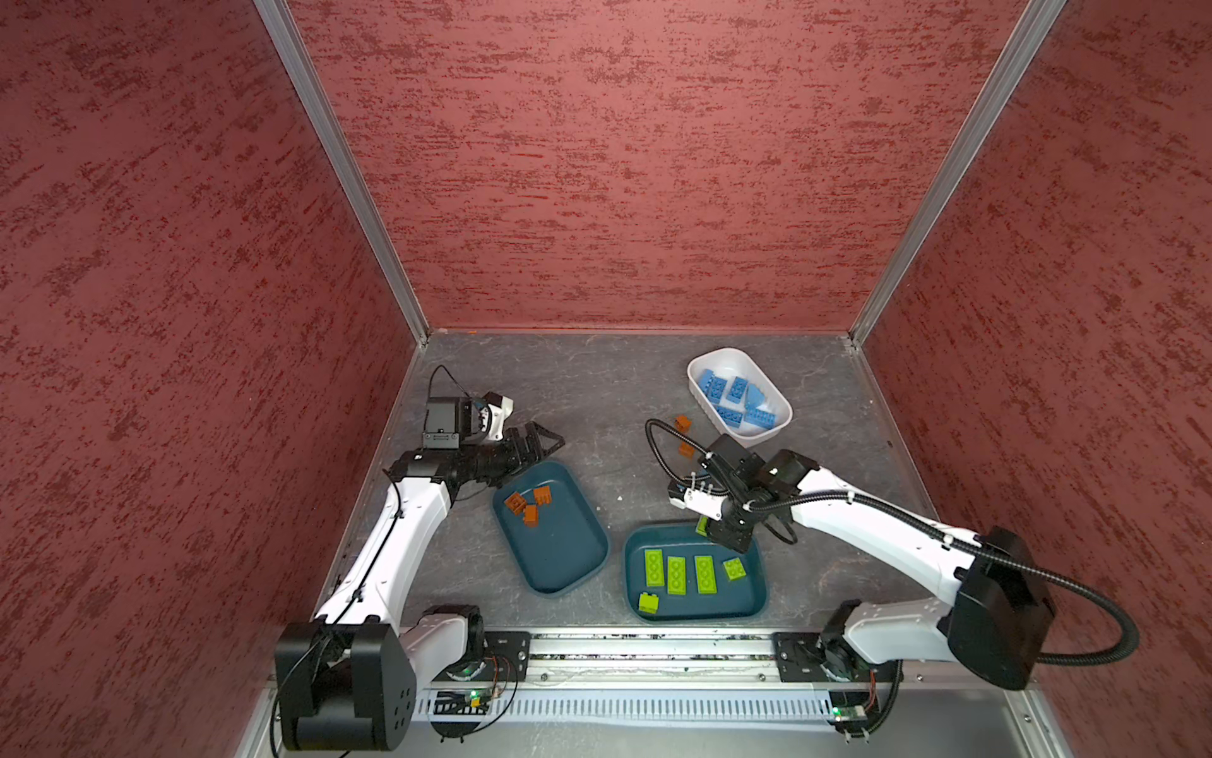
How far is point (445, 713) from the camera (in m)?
0.726
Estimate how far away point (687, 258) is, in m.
1.094
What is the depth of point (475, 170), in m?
0.937
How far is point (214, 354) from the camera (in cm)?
63.1
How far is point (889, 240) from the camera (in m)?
1.069
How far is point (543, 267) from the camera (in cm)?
112.2
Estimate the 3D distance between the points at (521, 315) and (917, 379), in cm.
98.8
